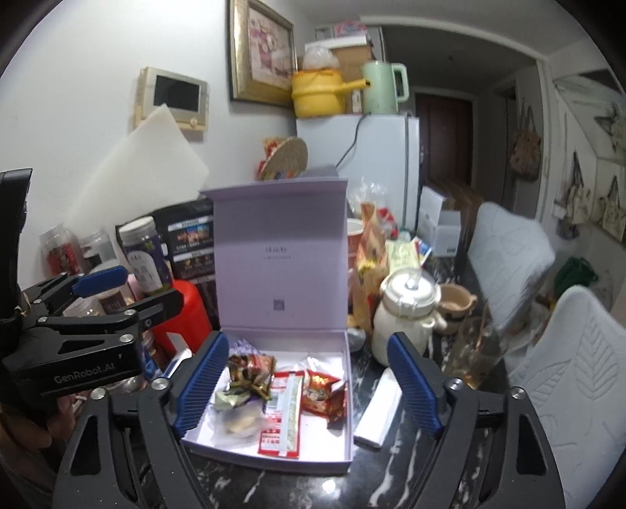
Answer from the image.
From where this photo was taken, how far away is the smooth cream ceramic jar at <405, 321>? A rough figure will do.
Roughly 31 centimetres.

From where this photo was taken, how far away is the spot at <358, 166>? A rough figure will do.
Roughly 90 centimetres.

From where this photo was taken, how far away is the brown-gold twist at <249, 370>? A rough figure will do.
Roughly 31 centimetres.

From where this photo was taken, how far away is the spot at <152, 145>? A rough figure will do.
Roughly 40 centimetres.

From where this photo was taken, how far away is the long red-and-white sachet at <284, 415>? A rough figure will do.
Roughly 29 centimetres.

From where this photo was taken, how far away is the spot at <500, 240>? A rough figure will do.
Roughly 54 centimetres.

